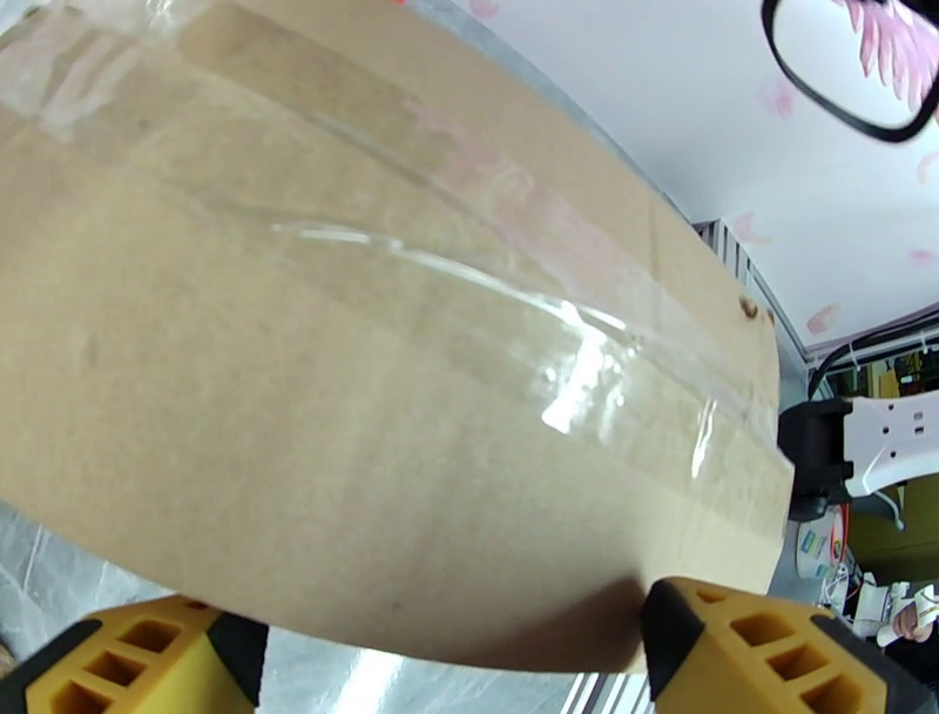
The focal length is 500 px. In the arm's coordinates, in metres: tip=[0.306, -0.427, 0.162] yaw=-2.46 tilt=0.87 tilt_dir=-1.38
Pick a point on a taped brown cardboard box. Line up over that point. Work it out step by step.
Taped brown cardboard box: at (370, 363)
Where the gripper would land: (471, 608)
Offset right in the picture ≈ -0.028 m
Offset up in the picture ≈ 0.042 m
Picture right, in the arm's axes = (cos(yaw), sin(yaw)) = (cos(-2.46), sin(-2.46)) = (-0.777, -0.630)
Picture up, in the arm's axes = (-sin(yaw), cos(yaw)) = (0.630, -0.777)
Move = offset right · picture right + offset up · picture up = -0.028 · (-0.777, -0.630) + 0.042 · (0.630, -0.777) = (0.048, -0.015) m
New position = tip + move = (0.306, -0.427) + (0.048, -0.015) = (0.354, -0.442) m
Distance to move = √(0.048² + (-0.015)²) = 0.050 m
Lined up to begin with (within 0.02 m)? 0.050 ≥ 0.02, so no
